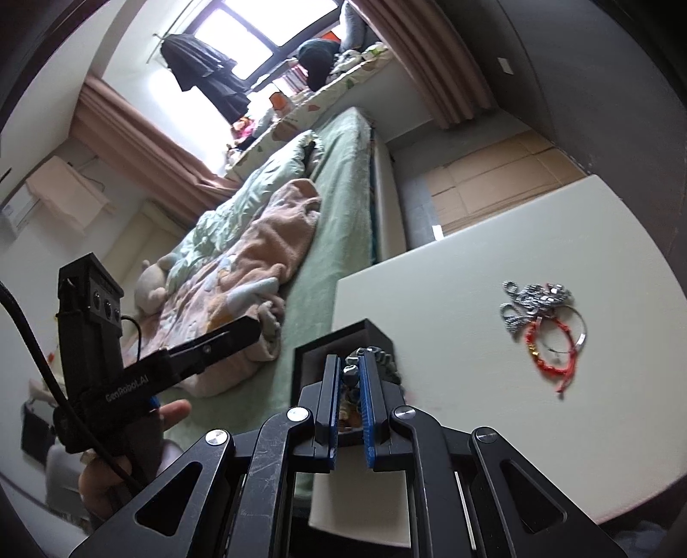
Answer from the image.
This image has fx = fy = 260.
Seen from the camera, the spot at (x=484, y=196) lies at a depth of 0.93 m.
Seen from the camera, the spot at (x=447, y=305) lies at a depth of 0.29 m.
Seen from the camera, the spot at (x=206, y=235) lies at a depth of 1.14 m.
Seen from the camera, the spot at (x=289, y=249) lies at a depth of 0.55 m.
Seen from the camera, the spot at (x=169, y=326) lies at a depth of 0.99 m.
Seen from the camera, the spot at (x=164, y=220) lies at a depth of 2.01 m.
